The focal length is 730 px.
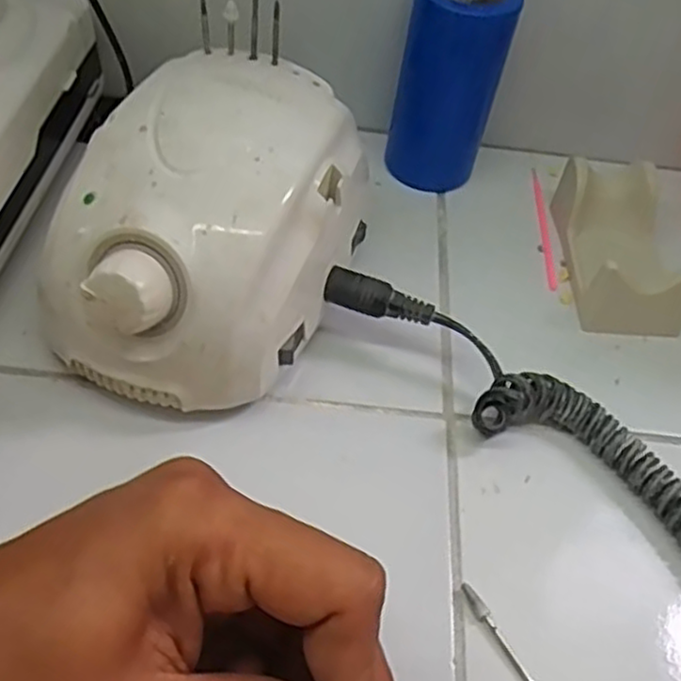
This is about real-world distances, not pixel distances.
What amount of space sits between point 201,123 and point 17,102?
8.7 centimetres

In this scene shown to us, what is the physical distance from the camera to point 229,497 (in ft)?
0.61

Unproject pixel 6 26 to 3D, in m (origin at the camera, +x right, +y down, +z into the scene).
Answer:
(-0.144, -0.135, 0.315)

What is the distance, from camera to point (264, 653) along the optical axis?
0.22m

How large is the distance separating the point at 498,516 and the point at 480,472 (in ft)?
0.06

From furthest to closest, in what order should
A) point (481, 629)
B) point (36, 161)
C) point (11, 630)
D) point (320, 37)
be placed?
point (320, 37) → point (36, 161) → point (481, 629) → point (11, 630)

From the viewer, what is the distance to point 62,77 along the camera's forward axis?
0.34m

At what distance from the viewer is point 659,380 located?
33.1 centimetres

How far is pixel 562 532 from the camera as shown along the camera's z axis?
0.28 metres

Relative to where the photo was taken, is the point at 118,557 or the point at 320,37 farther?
the point at 320,37

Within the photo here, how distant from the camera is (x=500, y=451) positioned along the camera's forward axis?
11.72 inches

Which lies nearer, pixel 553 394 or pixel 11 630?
pixel 11 630

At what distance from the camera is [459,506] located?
0.28 meters

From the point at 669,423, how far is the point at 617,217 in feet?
0.38

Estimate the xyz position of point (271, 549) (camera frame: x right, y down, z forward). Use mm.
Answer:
(-17, 52, 181)

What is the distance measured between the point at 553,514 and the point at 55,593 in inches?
7.34

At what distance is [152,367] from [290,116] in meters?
0.11

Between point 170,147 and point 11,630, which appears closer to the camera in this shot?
point 11,630

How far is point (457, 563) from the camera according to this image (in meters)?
0.27

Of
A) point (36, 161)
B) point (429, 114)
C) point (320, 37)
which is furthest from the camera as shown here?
point (320, 37)

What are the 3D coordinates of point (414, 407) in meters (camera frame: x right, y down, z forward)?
(0.031, 0.028, 0.308)

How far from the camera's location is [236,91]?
291 millimetres

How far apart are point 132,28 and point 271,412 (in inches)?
9.52
